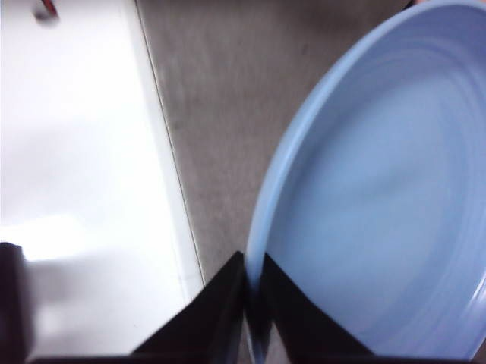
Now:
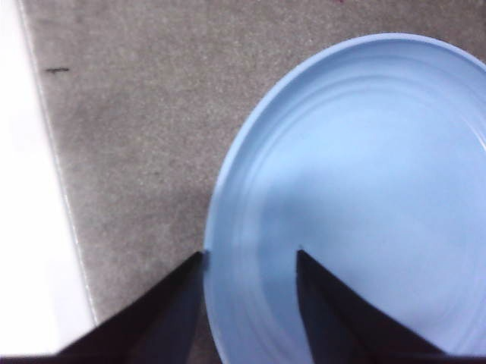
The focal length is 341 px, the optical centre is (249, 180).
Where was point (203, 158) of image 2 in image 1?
[242, 164]
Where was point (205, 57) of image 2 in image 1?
[240, 118]
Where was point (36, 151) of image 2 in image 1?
[166, 161]
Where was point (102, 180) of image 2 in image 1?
[194, 175]
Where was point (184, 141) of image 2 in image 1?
[232, 156]
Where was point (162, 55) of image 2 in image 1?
[219, 118]
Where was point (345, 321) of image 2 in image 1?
on the gripper
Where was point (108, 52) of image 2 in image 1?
[196, 119]
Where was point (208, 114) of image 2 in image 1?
[243, 144]
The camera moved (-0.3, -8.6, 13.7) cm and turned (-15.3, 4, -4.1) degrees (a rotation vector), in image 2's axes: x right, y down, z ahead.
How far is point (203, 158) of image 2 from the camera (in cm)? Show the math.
In image 1: (242, 164)
Lens distortion: small
Corrected for the turn = (242, 164) rotated by (15.3, -4, 4.1) degrees = (222, 68)
Shift in y = 68 - 158 = -90 px
Pixels from centre = 68 - 180 = -112 px
Depth = (focal length · move down - pixels from centre · move ahead) / shift = (341 · (-8.6) - (-112) · 13.7) / (-90) = (-2932.6 - (-1534.4)) / (-90) = -1398.2 / (-90) = 15.5 cm
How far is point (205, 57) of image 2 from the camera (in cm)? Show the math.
In image 1: (240, 118)
Lens distortion: small
Corrected for the turn = (240, 118) rotated by (15.3, -4, 4.1) degrees = (222, 15)
Shift in y = 15 - 57 = -42 px
Pixels from centre = 15 - 180 = -165 px
Depth = (focal length · move down - pixels from centre · move ahead) / shift = (341 · (-8.6) - (-165) · 13.7) / (-42) = (-2932.6 - (-2260.5)) / (-42) = -672.1 / (-42) = 16.0 cm
